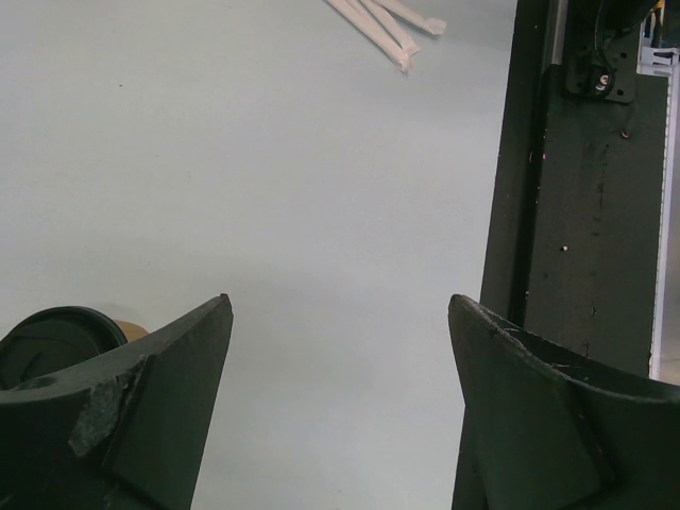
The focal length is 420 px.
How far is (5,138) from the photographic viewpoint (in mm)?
386

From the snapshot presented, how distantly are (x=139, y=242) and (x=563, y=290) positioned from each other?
0.391 m

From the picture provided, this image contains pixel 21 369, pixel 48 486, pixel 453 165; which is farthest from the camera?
pixel 453 165

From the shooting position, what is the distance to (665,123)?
0.406 m

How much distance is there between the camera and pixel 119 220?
378mm

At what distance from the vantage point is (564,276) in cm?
38.2

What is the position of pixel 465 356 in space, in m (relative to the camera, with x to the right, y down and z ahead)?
(0.039, 0.031, 0.131)

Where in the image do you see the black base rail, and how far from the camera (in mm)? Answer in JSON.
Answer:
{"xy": [574, 211], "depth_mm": 391}

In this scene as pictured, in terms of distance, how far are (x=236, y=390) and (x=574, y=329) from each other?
308 mm

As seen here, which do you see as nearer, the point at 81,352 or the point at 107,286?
the point at 81,352

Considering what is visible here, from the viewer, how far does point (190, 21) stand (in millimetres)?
409

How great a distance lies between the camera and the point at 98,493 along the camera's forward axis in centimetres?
7.2

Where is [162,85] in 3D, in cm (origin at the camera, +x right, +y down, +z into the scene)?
(-17.6, -16.7, 39.9)

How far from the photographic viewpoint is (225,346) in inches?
5.67

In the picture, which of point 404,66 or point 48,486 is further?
point 404,66

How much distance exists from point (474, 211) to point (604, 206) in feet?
0.409

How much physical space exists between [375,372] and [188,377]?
276mm

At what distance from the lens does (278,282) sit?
1.232 ft
